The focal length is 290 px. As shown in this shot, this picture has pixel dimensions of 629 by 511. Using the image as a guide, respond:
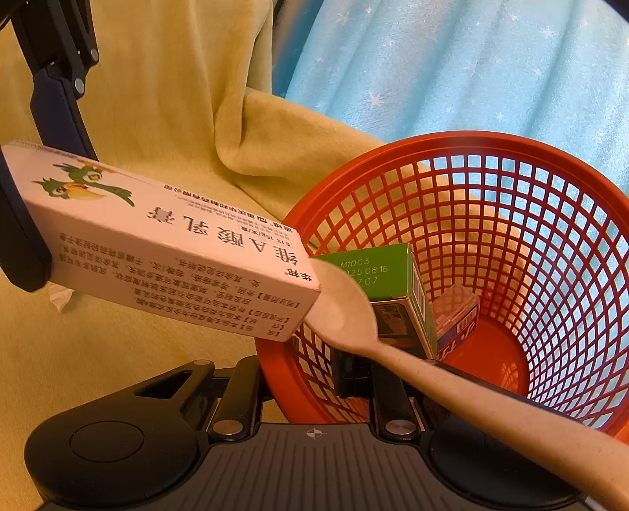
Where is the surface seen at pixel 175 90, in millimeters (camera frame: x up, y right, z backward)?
(329, -260, -389)

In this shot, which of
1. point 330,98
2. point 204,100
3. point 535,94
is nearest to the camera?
point 535,94

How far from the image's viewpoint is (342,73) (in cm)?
51.5

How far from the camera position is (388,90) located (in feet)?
1.561

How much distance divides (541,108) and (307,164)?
43.3cm

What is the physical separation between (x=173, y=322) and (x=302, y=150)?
320 mm

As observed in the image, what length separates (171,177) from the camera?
45.6cm

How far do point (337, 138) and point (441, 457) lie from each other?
41.8 cm

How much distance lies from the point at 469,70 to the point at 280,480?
600 millimetres

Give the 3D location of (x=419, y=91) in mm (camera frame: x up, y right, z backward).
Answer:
(352, 186, -449)

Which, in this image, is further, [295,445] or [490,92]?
[490,92]

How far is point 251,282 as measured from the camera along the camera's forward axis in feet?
0.227

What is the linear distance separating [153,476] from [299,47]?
759mm

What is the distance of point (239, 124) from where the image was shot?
504 mm

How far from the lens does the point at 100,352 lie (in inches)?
7.39

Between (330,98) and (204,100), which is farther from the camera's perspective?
(330,98)

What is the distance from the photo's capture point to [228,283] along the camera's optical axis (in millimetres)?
68

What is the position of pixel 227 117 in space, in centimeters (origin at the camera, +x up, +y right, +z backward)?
(31.4, -18.8, -49.0)

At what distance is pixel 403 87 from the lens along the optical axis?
1.508 feet

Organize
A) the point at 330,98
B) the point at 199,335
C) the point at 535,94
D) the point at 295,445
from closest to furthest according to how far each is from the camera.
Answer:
the point at 295,445 < the point at 199,335 < the point at 535,94 < the point at 330,98

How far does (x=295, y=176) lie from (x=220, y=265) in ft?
1.372

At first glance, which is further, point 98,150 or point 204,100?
point 204,100

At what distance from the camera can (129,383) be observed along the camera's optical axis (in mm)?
182
